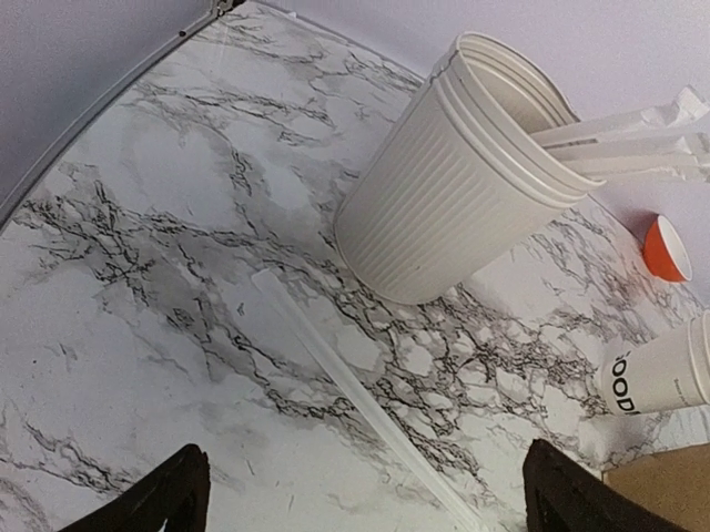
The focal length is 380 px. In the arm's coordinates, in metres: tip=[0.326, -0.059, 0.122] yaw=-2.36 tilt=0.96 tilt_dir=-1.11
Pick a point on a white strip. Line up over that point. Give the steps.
White strip: pixel (264, 279)
Spot straight below the gripper: (280, 456)
Error right in the picture ≈ -0.017 m
Error up in the picture ≈ 0.105 m
Picture right, in the arm's axes = (cos(yaw), sin(yaw)) = (cos(-2.36), sin(-2.36)) = (-0.710, -0.704)
Picture up, in the arm's axes = (-sin(yaw), cos(yaw)) = (0.704, -0.710)
Move = error right × picture right + error up × picture up = -0.017 × (-0.710, -0.704) + 0.105 × (0.704, -0.710) = (0.086, -0.063) m
New position = tip + move = (0.326, -0.059) + (0.086, -0.063) = (0.412, -0.122) m
Length of the move = √(0.086² + (-0.063)²) = 0.107 m
Lined up already (within 0.02 m)? 0.107 ≥ 0.02, so no
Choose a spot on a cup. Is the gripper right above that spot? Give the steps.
Cup: pixel (661, 376)
Spot straight below the gripper: (280, 456)
Error right in the picture ≈ 0.312 m
Error up in the picture ≈ 0.035 m
Picture right, in the arm's axes = (cos(yaw), sin(yaw)) = (cos(-2.36), sin(-2.36)) = (-0.710, -0.704)
Picture up, in the arm's axes = (-sin(yaw), cos(yaw)) = (0.704, -0.710)
Move = error right × picture right + error up × picture up = 0.312 × (-0.710, -0.704) + 0.035 × (0.704, -0.710) = (-0.197, -0.244) m
New position = tip + move = (0.326, -0.059) + (-0.197, -0.244) = (0.129, -0.303) m
Length of the move = √((-0.197)² + (-0.244)²) = 0.314 m
Lined up (within 0.02 m)? 0.314 ≥ 0.02, so no
